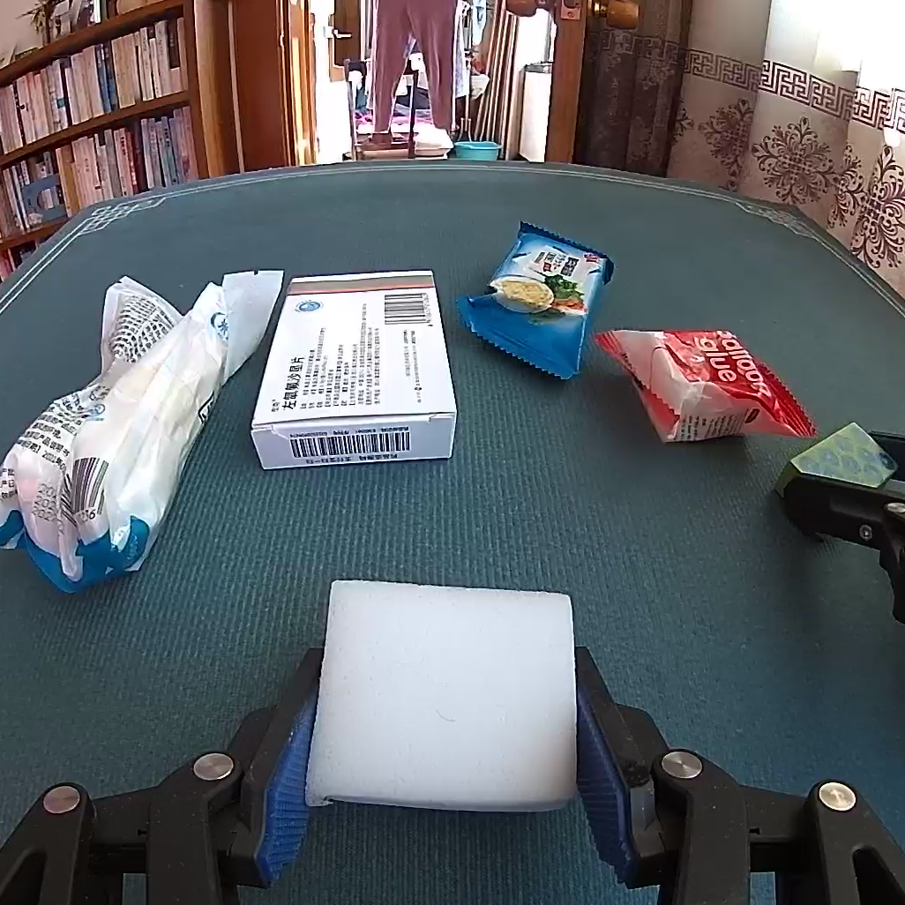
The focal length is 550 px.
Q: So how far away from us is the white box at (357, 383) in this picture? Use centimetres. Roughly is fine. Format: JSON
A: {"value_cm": 17}
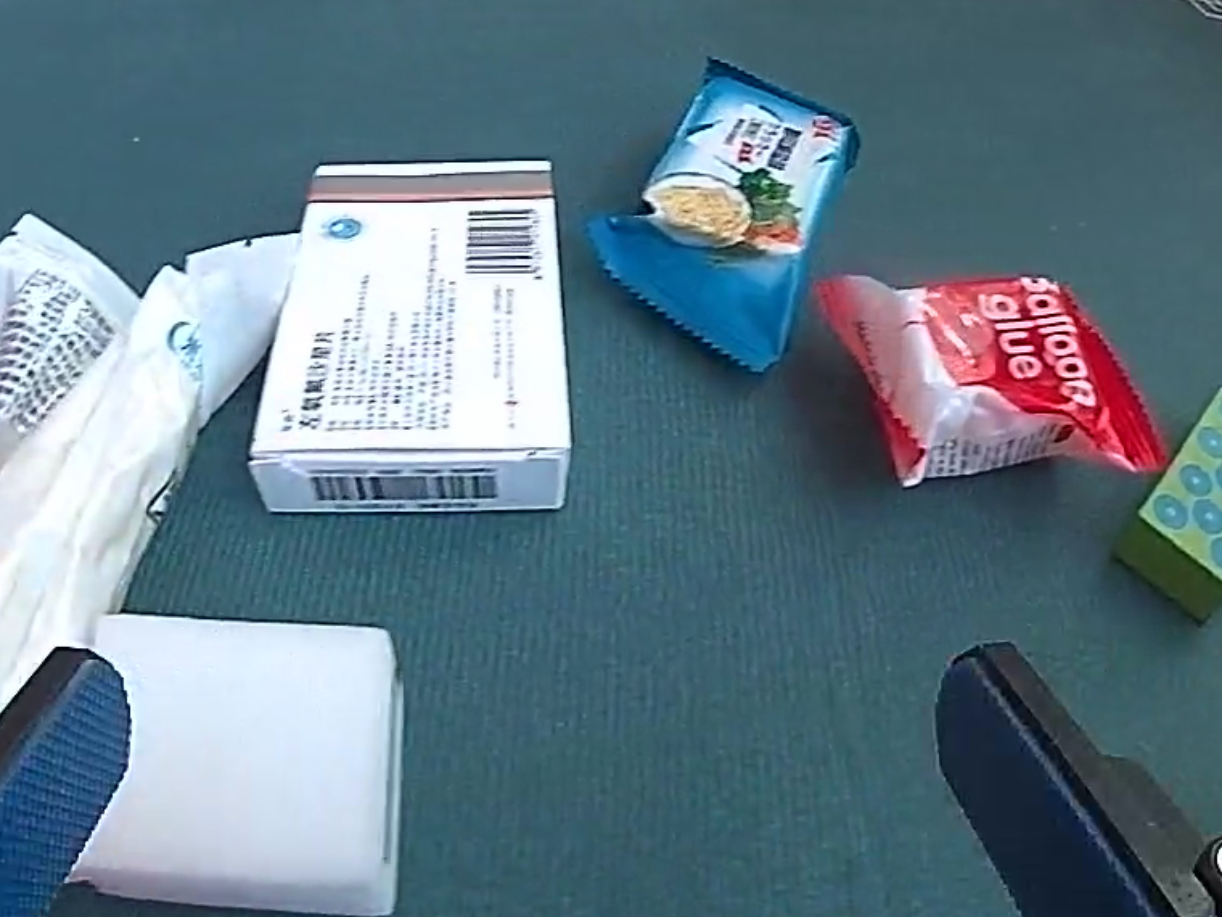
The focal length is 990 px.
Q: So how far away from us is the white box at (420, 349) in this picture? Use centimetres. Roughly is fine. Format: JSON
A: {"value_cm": 21}
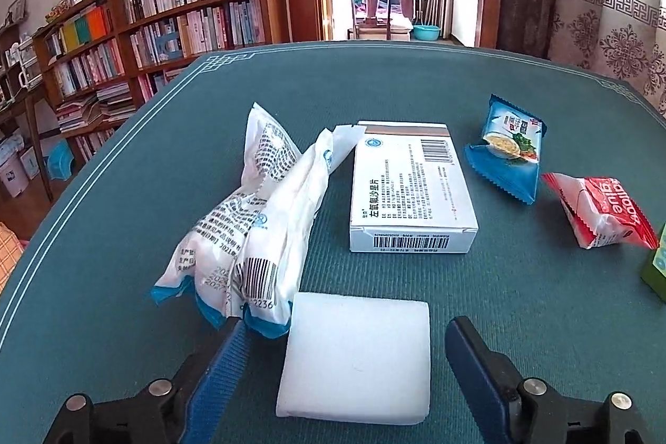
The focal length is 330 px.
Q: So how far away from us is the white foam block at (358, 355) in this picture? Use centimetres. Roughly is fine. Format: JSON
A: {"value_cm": 10}
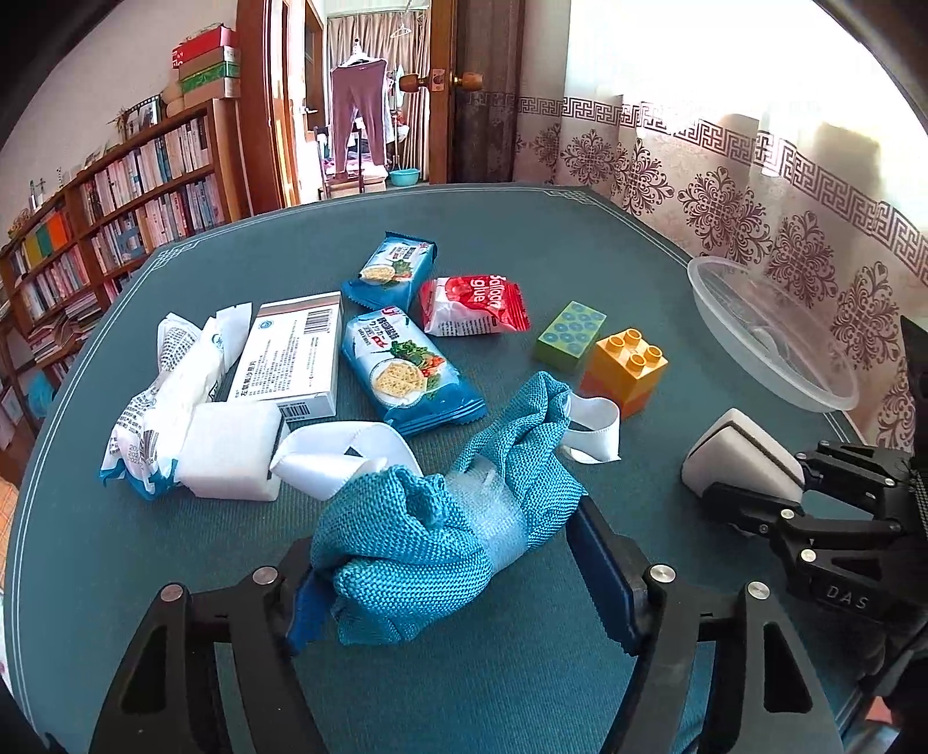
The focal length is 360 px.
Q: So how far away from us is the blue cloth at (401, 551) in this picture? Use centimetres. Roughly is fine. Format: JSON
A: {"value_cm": 7}
